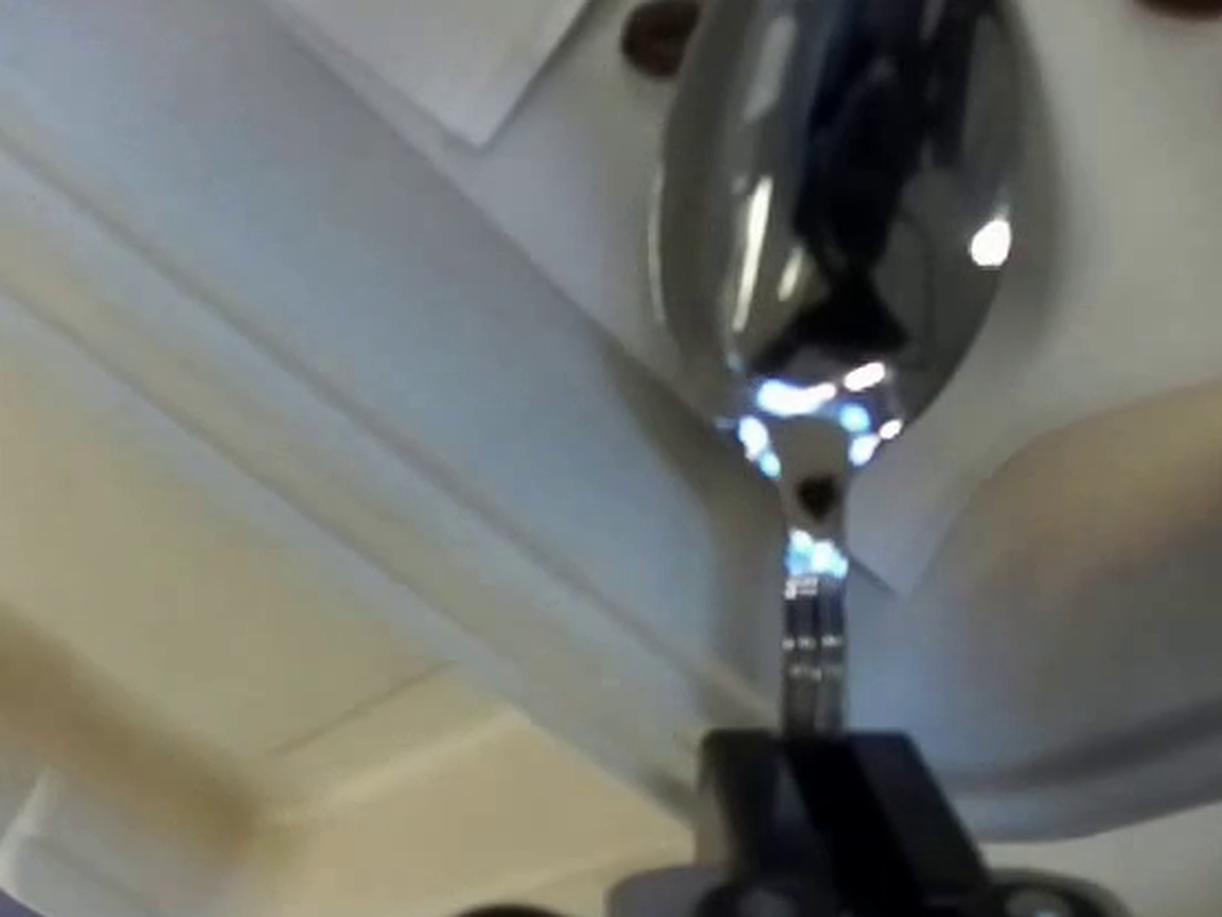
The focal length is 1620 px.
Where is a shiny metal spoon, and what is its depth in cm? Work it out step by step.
Position in the image: (835, 238)
Edges: (654, 282), (975, 334)
Apparent size = sqrt((975 - 654)^2 + (334 - 282)^2) = 325 px
Actual size ≈ 3.4 cm
Distance = focal length * actual size / apparent size = 1620 * 3.4 / 325 = 16.9 cm
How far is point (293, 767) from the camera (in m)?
0.308
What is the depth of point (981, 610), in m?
0.203
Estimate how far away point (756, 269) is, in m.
0.163
